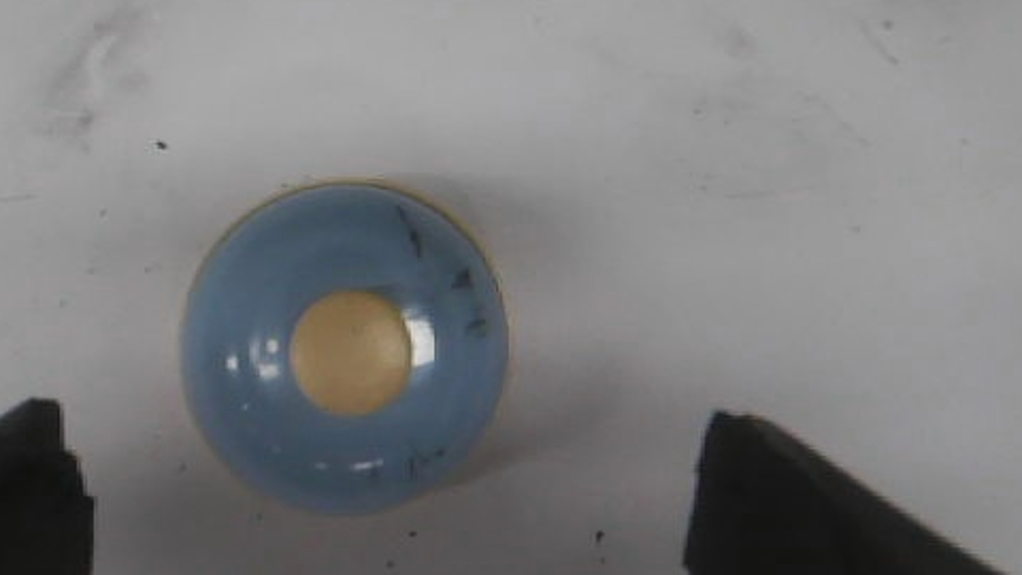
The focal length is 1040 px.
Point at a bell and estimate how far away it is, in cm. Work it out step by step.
Pixel: (345, 346)
Endpoints: (344, 182), (344, 514)
Apparent size = 514 - 182 = 332 px
Real size ≈ 5.7 cm
Distance from the camera = focal length · real size / apparent size = 1040 · 5.7 / 332 = 17.9 cm
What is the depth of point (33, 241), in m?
0.204
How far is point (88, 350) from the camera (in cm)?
20.3
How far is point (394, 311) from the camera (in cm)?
16.8
